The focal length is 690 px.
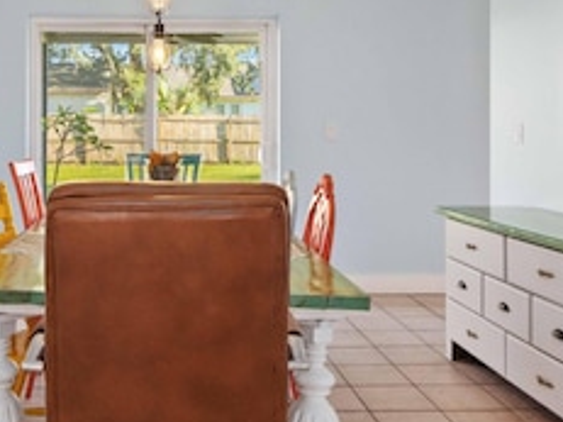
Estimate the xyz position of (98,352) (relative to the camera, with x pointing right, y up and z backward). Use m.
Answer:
(-0.39, -0.29, -1.42)

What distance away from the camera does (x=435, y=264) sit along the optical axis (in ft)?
18.0

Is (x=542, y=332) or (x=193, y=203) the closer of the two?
(x=193, y=203)

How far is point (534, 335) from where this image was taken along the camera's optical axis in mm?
3127

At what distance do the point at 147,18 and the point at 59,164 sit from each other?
51.4 inches

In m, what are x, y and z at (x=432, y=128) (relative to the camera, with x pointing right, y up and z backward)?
(1.07, 0.64, -5.43)

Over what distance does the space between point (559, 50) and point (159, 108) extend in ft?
8.95

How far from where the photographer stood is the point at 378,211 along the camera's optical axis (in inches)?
212

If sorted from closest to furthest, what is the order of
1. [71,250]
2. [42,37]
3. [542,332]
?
[71,250] < [542,332] < [42,37]

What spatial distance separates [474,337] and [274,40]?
2.56m

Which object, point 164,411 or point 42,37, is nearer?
point 164,411

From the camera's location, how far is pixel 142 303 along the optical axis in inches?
55.6

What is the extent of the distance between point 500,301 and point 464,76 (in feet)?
8.23

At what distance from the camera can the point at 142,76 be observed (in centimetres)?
509

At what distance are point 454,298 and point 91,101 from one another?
2891 mm

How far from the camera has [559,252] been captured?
292 centimetres

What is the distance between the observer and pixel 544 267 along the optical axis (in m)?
3.02

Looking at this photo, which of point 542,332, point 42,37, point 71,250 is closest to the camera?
point 71,250

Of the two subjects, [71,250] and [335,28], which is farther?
[335,28]

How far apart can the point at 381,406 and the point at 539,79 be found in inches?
74.1

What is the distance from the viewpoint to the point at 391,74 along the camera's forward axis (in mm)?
5315

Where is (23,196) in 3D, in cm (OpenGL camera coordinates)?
(-128, 7, -324)

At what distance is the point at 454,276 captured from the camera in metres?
3.85
